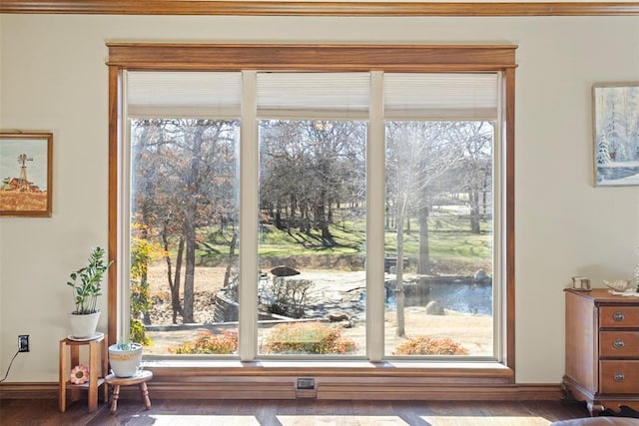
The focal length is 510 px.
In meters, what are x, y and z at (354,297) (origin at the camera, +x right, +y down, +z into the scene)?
(0.24, 0.58, 3.47)

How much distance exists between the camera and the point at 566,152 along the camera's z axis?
3.36 m

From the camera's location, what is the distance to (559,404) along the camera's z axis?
3.26m

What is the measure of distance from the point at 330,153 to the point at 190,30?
4.02 ft

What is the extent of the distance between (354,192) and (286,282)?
30.5 inches

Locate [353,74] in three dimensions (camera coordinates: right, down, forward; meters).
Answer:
(0.23, -0.92, 3.40)

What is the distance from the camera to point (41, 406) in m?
3.20

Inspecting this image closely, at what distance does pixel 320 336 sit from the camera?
3486 millimetres

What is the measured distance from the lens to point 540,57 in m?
3.36

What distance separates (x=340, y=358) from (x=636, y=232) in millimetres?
2119

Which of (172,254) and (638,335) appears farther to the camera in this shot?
(172,254)

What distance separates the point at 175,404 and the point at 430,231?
200 cm

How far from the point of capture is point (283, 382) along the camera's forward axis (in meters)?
3.32

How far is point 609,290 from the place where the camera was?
125 inches

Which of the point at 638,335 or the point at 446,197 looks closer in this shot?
the point at 638,335

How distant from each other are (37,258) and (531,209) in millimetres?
3258

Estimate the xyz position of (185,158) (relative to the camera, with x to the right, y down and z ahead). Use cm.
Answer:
(-90, -37, 345)

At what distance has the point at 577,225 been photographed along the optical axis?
3.36 metres

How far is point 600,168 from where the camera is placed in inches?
131

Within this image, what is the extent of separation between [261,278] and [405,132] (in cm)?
139
